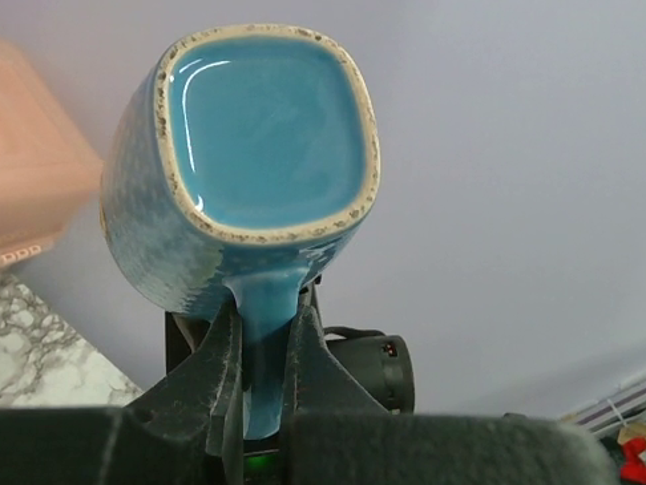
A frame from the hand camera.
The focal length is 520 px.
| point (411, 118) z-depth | 23.0 inches. |
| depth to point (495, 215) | 24.8 inches. |
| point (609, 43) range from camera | 21.9 inches. |
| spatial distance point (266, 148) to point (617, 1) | 22.6 inches. |
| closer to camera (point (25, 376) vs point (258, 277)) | Point (258, 277). |
